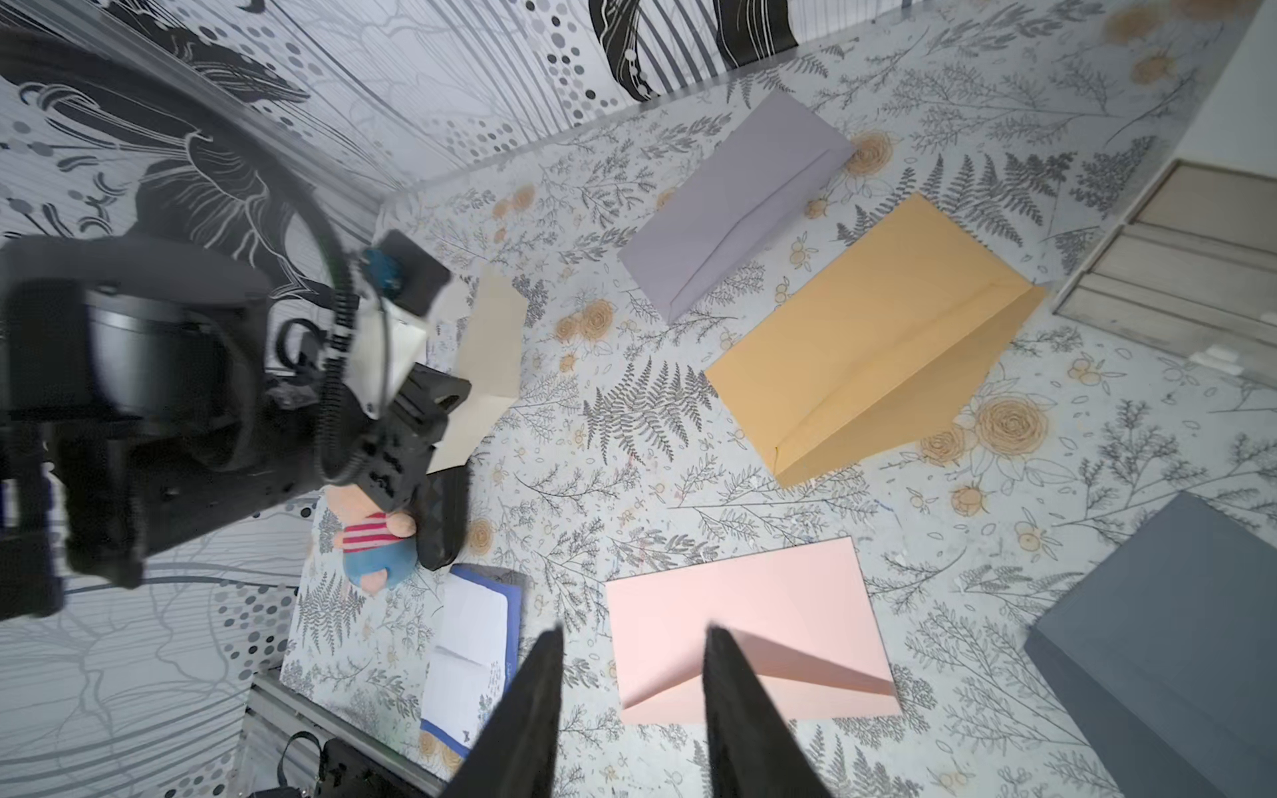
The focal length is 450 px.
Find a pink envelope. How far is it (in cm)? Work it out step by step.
Pixel: (791, 600)
Endpoints: (615, 654), (876, 625)
Size in pixels = √((876 − 615)² + (654 − 625)²) = 263 px
Real size ≈ 21.7 cm
Distance = focal length × real size ÷ size in pixels = 450 × 21.7 ÷ 263 = 37.1 cm
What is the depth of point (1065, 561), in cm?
27.9
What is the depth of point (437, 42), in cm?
51.2
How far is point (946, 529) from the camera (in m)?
0.31
